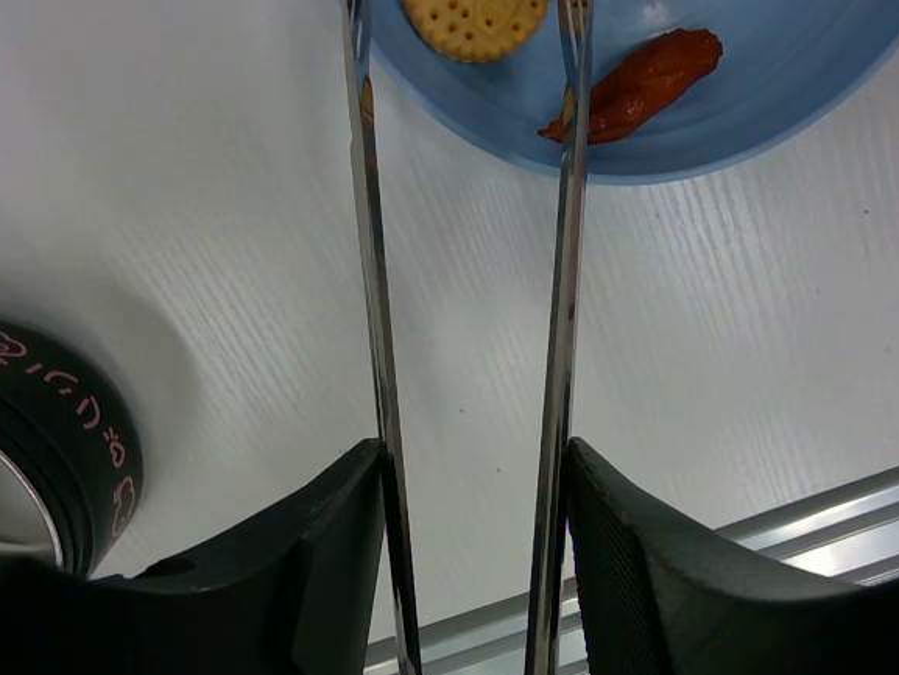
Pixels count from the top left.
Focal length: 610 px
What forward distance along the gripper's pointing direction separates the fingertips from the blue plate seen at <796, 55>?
about 4.9 inches
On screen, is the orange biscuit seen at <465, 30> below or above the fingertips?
above
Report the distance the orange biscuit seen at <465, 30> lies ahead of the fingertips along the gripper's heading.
about 4.7 inches
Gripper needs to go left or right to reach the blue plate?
right
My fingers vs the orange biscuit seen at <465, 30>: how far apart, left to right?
left by 0.1 inches
